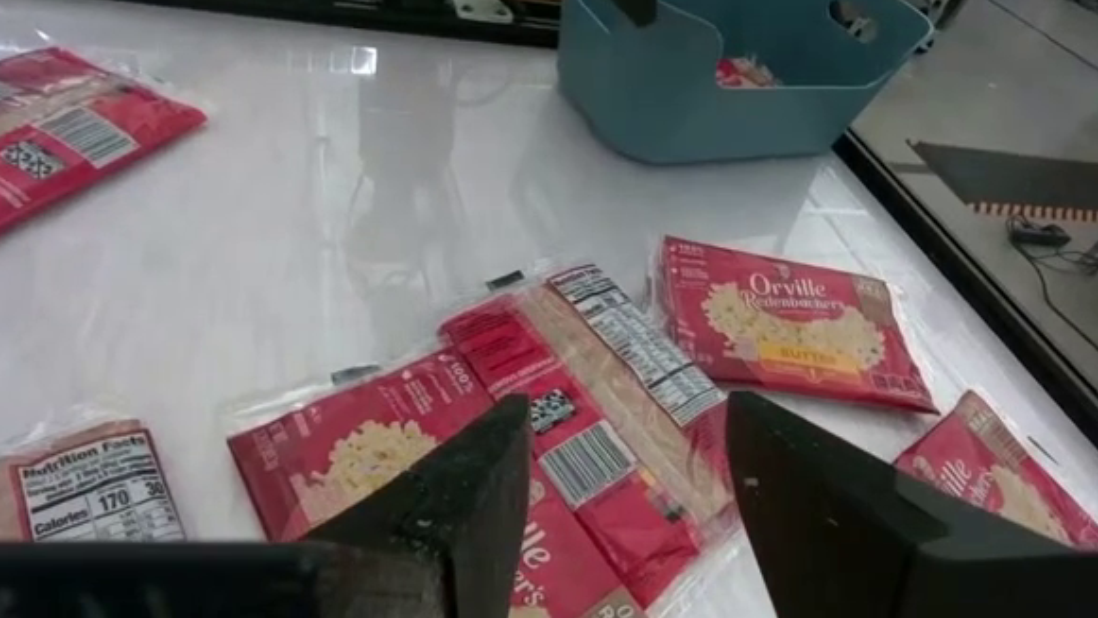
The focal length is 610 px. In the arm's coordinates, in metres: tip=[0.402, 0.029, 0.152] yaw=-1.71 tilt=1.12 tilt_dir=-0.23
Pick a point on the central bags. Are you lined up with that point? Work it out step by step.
Central bags: pixel (620, 479)
Where the gripper would land if it went straight down: below the picture
Error right in the picture ≈ 0.039 m
Error up in the picture ≈ 0.068 m
Picture right, in the arm's axes = (cos(yaw), sin(yaw)) = (cos(-1.71), sin(-1.71)) = (-0.139, -0.990)
Picture up, in the arm's axes = (-sin(yaw), cos(yaw)) = (0.990, -0.139)
Move = error right × picture right + error up × picture up = 0.039 × (-0.139, -0.990) + 0.068 × (0.990, -0.139) = (0.062, -0.048) m
Target = tip + move = (0.402, 0.029) + (0.062, -0.048) = (0.464, -0.019) m
Length of the move = √(0.062² + (-0.048)²) = 0.078 m
Lined up (within 0.02 m)? 0.078 ≥ 0.02, so no
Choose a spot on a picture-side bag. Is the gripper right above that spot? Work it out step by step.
Picture-side bag: pixel (790, 327)
Where the gripper would land if it went straight down: below the picture
Error right in the picture ≈ 0.148 m
Error up in the picture ≈ 0.176 m
Picture right, in the arm's axes = (cos(yaw), sin(yaw)) = (cos(-1.71), sin(-1.71)) = (-0.139, -0.990)
Picture up, in the arm's axes = (-sin(yaw), cos(yaw)) = (0.990, -0.139)
Move = error right × picture right + error up × picture up = 0.148 × (-0.139, -0.990) + 0.176 × (0.990, -0.139) = (0.154, -0.171) m
Target = tip + move = (0.402, 0.029) + (0.154, -0.171) = (0.556, -0.142) m
Length of the move = √(0.154² + (-0.171)²) = 0.230 m
Lined up (within 0.02 m)? 0.230 ≥ 0.02, so no
